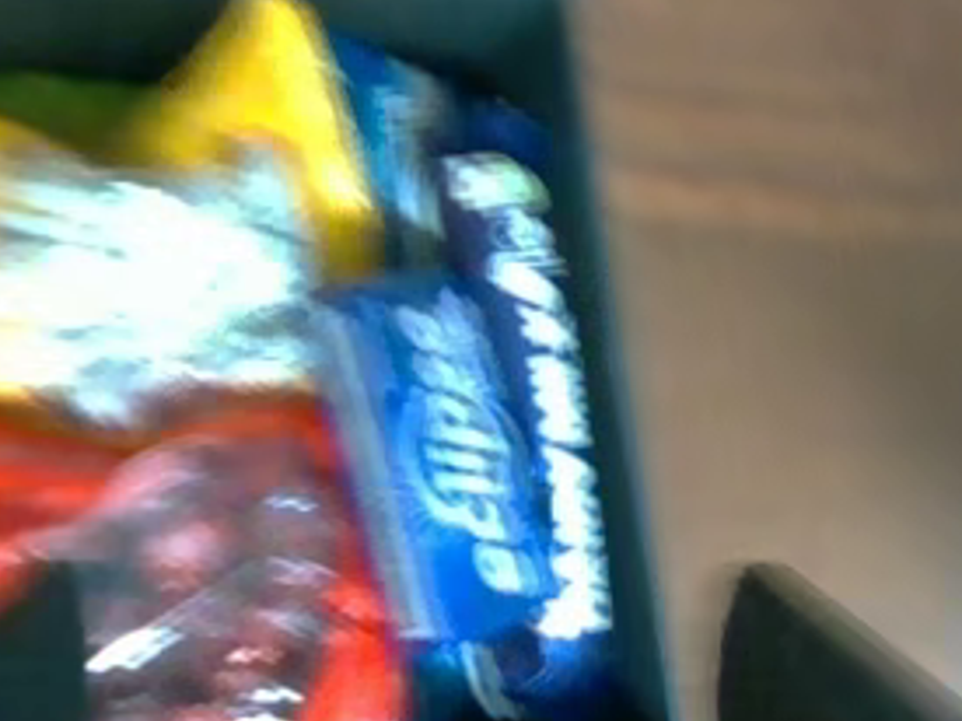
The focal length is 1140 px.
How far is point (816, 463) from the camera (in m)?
0.372
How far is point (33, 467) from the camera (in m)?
0.229
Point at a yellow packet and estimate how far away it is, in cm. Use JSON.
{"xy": [250, 92], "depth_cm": 25.0}
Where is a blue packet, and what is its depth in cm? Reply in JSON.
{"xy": [428, 432], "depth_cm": 24.1}
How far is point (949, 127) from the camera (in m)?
0.417
